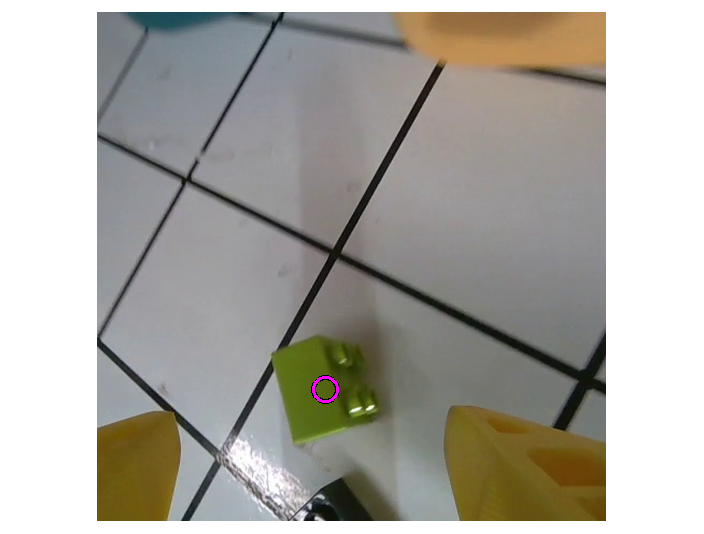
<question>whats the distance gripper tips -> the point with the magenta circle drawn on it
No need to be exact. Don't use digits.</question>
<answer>four centimetres</answer>
